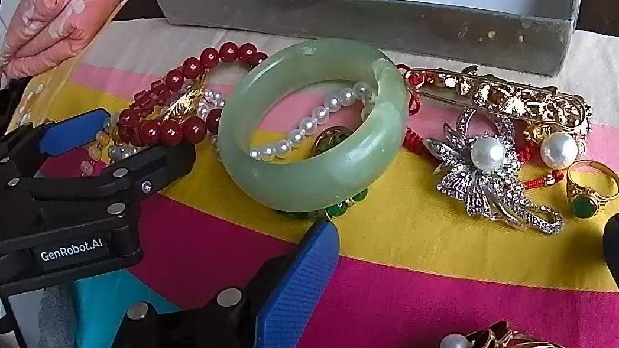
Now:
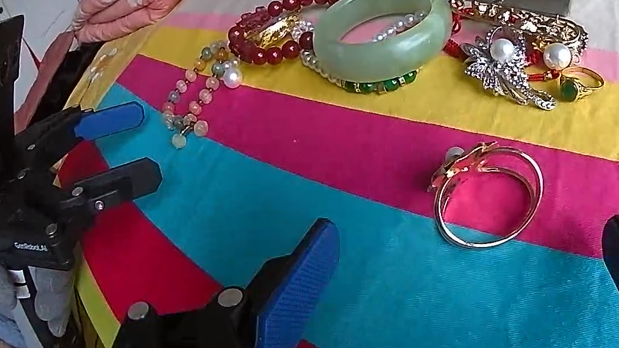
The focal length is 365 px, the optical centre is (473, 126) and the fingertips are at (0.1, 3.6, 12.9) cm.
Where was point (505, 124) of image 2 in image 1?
[502, 263]
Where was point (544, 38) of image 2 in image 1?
[539, 123]
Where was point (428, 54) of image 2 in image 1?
[383, 164]
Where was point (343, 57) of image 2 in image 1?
[261, 178]
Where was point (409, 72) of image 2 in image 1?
[359, 192]
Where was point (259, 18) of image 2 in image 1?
[156, 96]
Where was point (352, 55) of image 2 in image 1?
[274, 177]
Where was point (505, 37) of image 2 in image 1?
[486, 126]
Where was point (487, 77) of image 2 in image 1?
[471, 197]
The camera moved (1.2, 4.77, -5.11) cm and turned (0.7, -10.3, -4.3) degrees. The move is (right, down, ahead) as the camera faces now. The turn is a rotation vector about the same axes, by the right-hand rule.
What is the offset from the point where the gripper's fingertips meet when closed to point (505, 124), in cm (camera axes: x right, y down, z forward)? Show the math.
Same point in image 1: (502, 263)
Lens distortion: small
Corrected for the turn = (502, 263) rotated by (-0.7, 10.3, 4.3) degrees = (559, 277)
Parallax in y = 277 - 124 = 153 px
Pixels from centre = 277 - 126 = 151 px
Depth = (focal length * move down - pixels from centre * move ahead) / parallax = (365 * 4.77 - 151 * (-5.11)) / 153 = (1741.05 - (-771.61)) / 153 = 2512.66 / 153 = 16.4 cm
Right of the camera = (x - centre x) * depth / focal length = (505 - 473) * 16.4 / 365 = 1.4 cm
Down from the camera = (y - centre y) * depth / focal length = (124 - 126) * 16.4 / 365 = -0.1 cm
Offset = (right, down, depth) - fingertips = (1.4, -0.1, 16.4) - (0.1, 3.6, 12.9) = (1.3, -3.7, 3.5) cm
Between the fingers? no
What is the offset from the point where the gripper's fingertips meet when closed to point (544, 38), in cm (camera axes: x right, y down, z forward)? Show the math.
Same point in image 1: (539, 123)
Lens distortion: small
Corrected for the turn = (539, 123) rotated by (-0.7, 10.3, 4.3) degrees = (610, 135)
Parallax in y = 135 - 38 = 97 px
Pixels from centre = 135 - 126 = 9 px
Depth = (focal length * move down - pixels from centre * move ahead) / parallax = (365 * 4.77 - 9 * (-5.11)) / 97 = (1741.05 - (-45.99)) / 97 = 1787.04 / 97 = 18.4 cm
Right of the camera: about 3.8 cm
Down from the camera: about -4.6 cm
Offset = (right, down, depth) - fingertips = (3.8, -4.6, 18.4) - (0.1, 3.6, 12.9) = (3.7, -8.2, 5.5) cm
Between the fingers? no
